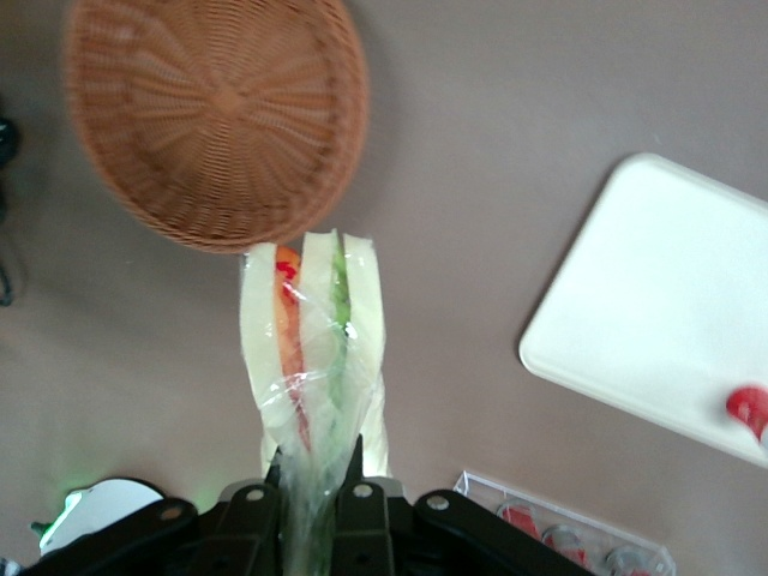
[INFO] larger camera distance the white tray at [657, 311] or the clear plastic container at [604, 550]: The clear plastic container
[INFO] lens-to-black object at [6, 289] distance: 0.577 metres
